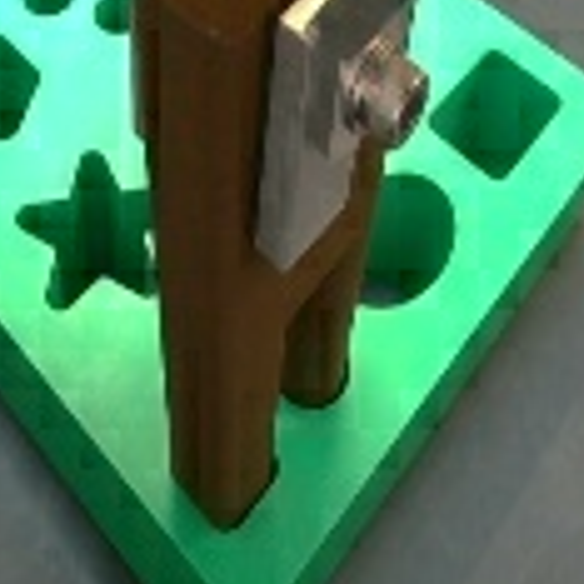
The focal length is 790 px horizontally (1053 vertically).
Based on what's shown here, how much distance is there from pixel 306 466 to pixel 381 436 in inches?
1.01

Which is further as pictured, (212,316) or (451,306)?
(451,306)

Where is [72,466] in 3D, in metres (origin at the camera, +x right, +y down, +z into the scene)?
(-0.076, 0.045, 0.261)

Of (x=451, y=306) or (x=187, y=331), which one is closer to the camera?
(x=187, y=331)

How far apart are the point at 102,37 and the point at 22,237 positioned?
3.39 inches

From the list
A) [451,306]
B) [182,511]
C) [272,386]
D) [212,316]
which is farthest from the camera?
[451,306]

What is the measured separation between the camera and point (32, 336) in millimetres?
249

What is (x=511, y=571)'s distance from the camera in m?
0.290

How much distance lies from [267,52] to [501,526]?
21.5 cm

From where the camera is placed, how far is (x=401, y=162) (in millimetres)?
310

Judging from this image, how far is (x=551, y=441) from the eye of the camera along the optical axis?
31.9cm

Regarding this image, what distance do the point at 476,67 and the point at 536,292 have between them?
0.077 meters

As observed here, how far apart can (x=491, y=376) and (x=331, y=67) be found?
230 millimetres

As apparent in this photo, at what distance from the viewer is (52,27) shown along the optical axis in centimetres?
31.9

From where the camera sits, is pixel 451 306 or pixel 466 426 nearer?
pixel 451 306

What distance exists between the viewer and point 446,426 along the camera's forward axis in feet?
1.032

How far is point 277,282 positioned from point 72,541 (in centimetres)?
14.0

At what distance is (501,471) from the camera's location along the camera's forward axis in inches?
12.14

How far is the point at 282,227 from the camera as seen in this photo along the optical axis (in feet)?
0.463

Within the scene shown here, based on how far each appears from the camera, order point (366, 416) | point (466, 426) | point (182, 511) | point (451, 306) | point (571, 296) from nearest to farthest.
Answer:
point (182, 511), point (366, 416), point (451, 306), point (466, 426), point (571, 296)

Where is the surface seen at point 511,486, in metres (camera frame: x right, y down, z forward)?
(0.082, 0.055, 0.307)

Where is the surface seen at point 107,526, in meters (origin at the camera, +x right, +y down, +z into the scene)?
(-0.063, 0.060, 0.262)

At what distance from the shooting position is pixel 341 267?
0.207 meters
